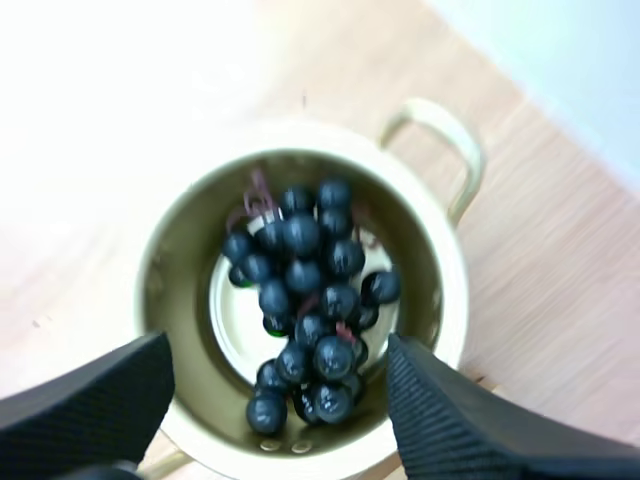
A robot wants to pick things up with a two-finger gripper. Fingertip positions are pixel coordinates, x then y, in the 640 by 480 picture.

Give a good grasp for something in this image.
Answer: [[424, 214], [447, 106]]

